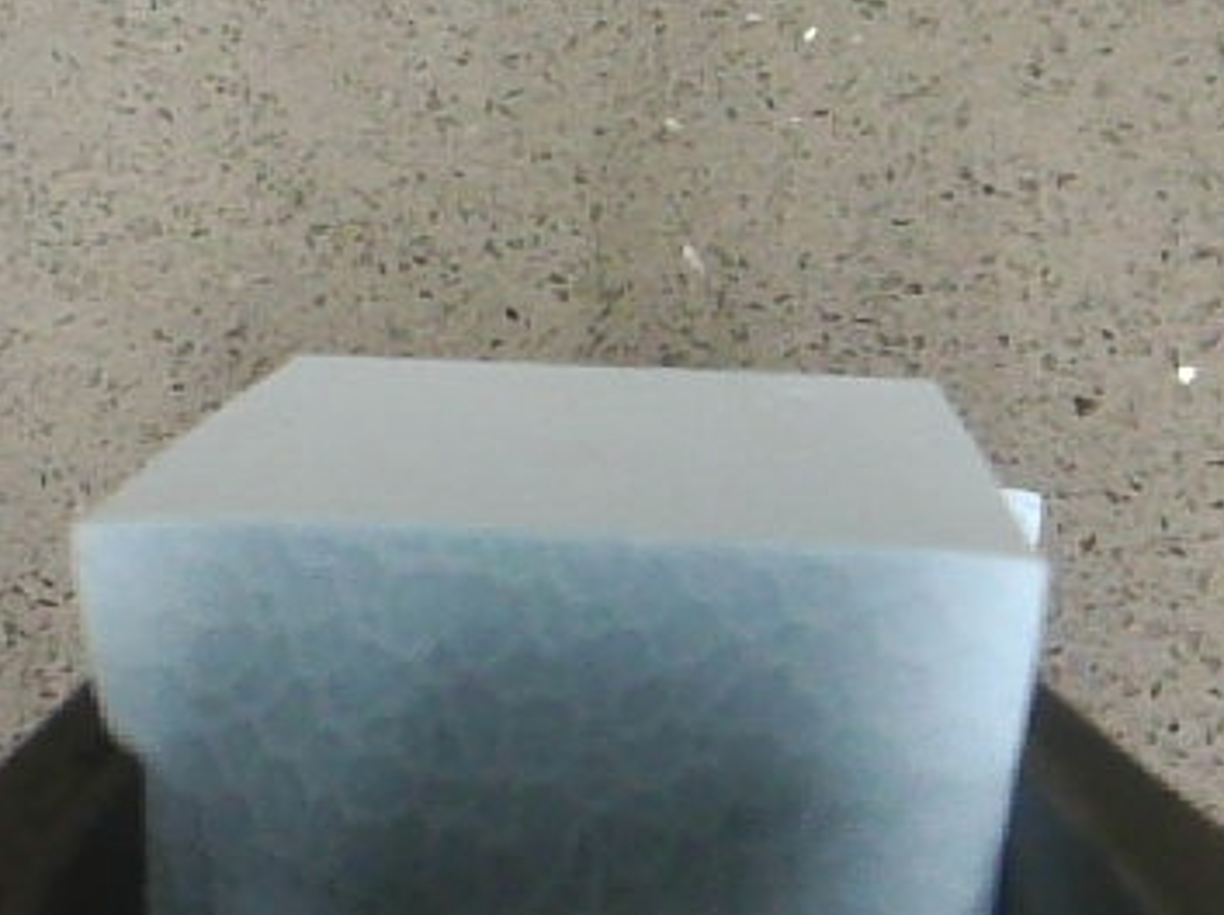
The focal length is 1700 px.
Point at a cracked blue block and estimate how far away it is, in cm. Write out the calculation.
Location: (570, 712)
Opposite edges: (150, 828), (1003, 828)
Apparent size = 1003 − 150 = 853 px
Real size ≈ 5.0 cm
Depth = focal length × real size ÷ apparent size = 1700 × 5.0 ÷ 853 = 10.0 cm
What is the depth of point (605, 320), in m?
0.285
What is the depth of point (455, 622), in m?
0.097
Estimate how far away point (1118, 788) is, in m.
0.097
